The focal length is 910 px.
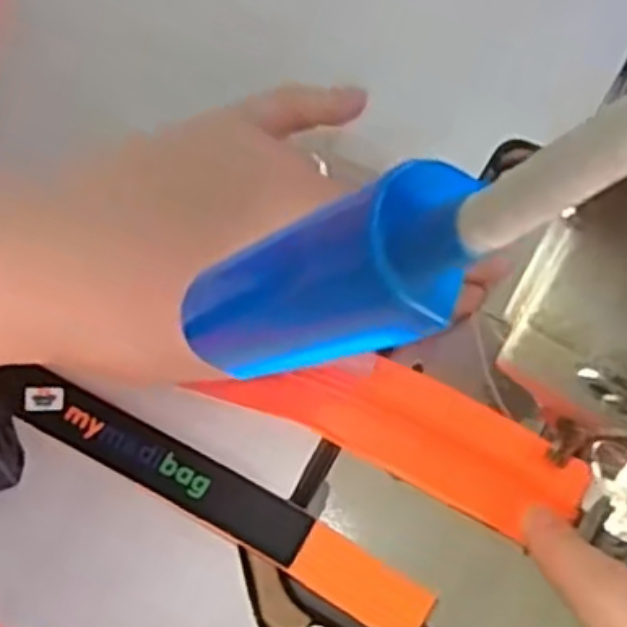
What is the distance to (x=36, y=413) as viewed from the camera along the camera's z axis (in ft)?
0.96

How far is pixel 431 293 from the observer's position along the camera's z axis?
0.12 metres

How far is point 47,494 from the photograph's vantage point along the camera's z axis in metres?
0.29

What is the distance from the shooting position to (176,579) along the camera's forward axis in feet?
0.91

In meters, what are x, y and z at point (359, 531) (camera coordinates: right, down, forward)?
(0.015, 0.070, 0.284)

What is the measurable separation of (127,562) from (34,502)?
0.04 m

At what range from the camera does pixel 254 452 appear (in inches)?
11.27

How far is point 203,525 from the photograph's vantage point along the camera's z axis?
0.28m

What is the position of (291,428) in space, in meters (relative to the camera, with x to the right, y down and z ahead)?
(-0.007, 0.038, 0.291)

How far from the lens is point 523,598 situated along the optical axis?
0.28 metres

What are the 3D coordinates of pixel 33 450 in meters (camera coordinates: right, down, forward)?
(-0.090, 0.045, 0.290)

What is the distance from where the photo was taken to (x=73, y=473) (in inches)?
11.34

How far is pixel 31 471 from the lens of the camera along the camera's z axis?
289 millimetres
